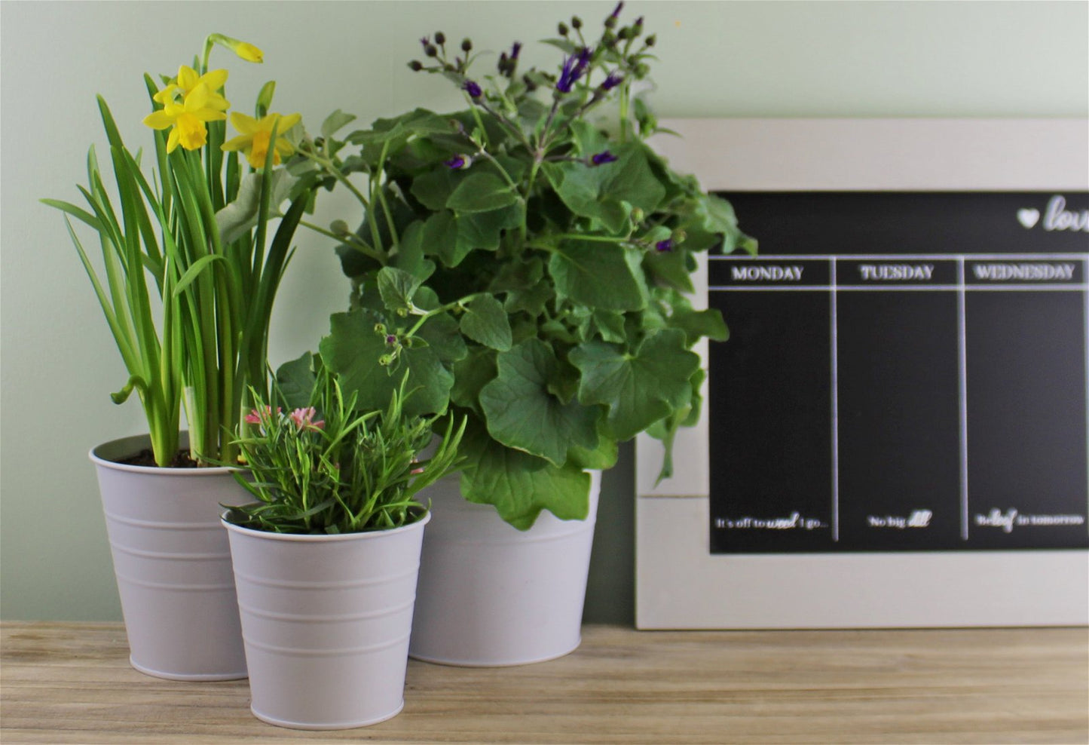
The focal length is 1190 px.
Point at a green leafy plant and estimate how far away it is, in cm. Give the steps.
Position in the image: (193, 252)
Opposite edges: (170, 462), (212, 34)
Size in the image = sqrt((212 - 170)^2 + (462 - 34)^2) = 430 px
Actual size ≈ 25.5 cm
Depth = focal length * actual size / size in the image = 1190 * 25.5 / 430 = 70.6 cm
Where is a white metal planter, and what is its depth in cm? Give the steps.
Position in the image: (171, 564)
Opposite edges: (139, 438), (202, 680)
Size in the image = sqrt((202 - 139)^2 + (680 - 438)^2) = 250 px
Actual size ≈ 14.4 cm
Depth = focal length * actual size / size in the image = 1190 * 14.4 / 250 = 68.5 cm
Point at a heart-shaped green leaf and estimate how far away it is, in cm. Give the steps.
Position in the image: (521, 482)
Opposite edges: (465, 463), (588, 507)
Size in the image = sqrt((588 - 465)^2 + (507 - 463)^2) = 131 px
Actual size ≈ 7.5 cm
Depth = focal length * actual size / size in the image = 1190 * 7.5 / 131 = 68.1 cm
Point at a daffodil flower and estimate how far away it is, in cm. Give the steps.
Position in the image: (186, 119)
Opposite edges: (153, 129), (221, 98)
Size in the image = sqrt((221 - 153)^2 + (129 - 98)^2) = 75 px
Actual size ≈ 4.1 cm
Depth = focal length * actual size / size in the image = 1190 * 4.1 / 75 = 65.1 cm
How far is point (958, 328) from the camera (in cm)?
80.2
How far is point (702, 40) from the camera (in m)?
0.808
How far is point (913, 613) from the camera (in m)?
0.788
